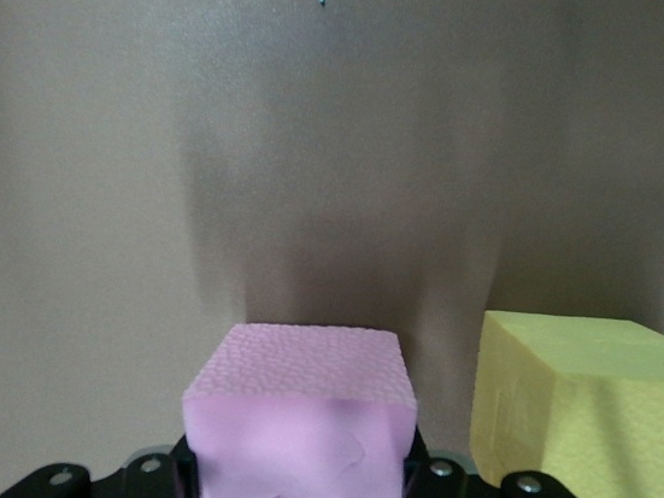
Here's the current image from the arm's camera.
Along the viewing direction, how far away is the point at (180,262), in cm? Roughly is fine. 18 centimeters
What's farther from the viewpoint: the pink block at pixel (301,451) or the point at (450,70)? the point at (450,70)
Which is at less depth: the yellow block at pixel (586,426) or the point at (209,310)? the yellow block at pixel (586,426)
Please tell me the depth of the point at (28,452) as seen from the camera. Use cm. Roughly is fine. 19 centimeters
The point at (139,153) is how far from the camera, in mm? 174 millimeters
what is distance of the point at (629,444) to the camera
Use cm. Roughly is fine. 12 centimeters
